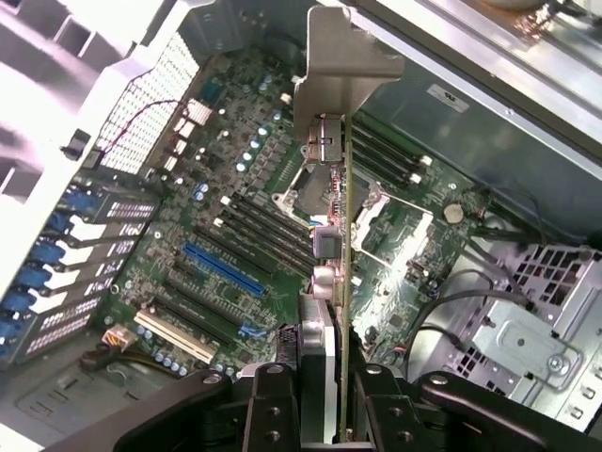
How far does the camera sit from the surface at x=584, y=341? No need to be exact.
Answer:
Around 30 centimeters.
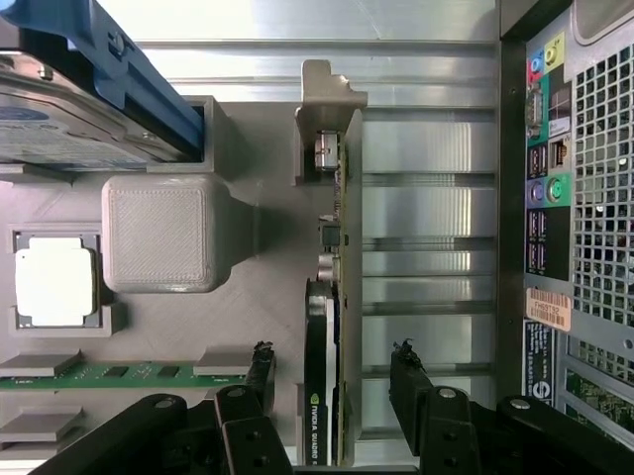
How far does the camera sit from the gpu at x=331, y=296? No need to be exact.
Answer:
Around 16 centimeters.
